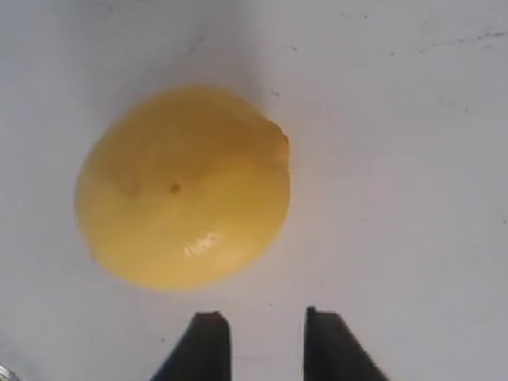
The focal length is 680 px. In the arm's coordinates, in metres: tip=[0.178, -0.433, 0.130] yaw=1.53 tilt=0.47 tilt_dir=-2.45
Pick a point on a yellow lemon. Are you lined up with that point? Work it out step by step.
Yellow lemon: pixel (182, 185)
Spot straight below the gripper: (366, 278)
Offset right in the picture ≈ -0.033 m
Offset up in the picture ≈ 0.031 m
Picture right, in the arm's axes = (cos(yaw), sin(yaw)) = (cos(1.53), sin(1.53)) = (0.041, 0.999)
Picture up, in the arm's axes = (-sin(yaw), cos(yaw)) = (-0.999, 0.041)
Move = offset right × picture right + offset up × picture up = -0.033 × (0.041, 0.999) + 0.031 × (-0.999, 0.041) = (-0.032, -0.032) m
Goal = tip + move = (0.178, -0.433) + (-0.032, -0.032) = (0.146, -0.465) m
Length of the move = √((-0.032)² + (-0.032)²) = 0.045 m
Lined up (within 0.02 m)? 0.045 ≥ 0.02, so no
